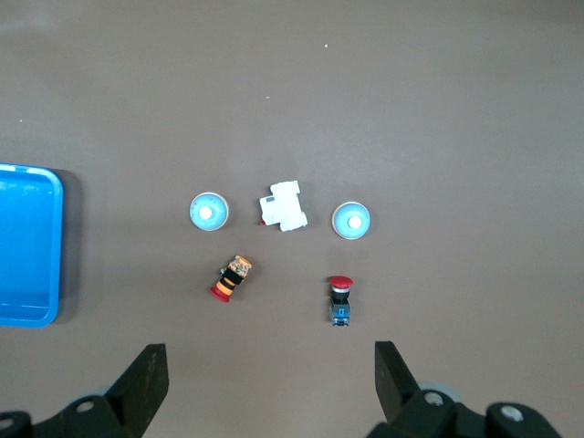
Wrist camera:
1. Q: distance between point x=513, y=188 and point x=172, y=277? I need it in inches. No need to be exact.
24 in
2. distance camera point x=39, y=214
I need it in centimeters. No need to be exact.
58 cm
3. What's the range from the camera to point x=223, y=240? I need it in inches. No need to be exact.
24 in
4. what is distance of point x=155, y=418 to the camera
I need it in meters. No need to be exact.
0.63 m
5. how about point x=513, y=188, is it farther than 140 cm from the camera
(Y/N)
N
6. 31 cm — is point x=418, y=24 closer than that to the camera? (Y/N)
N
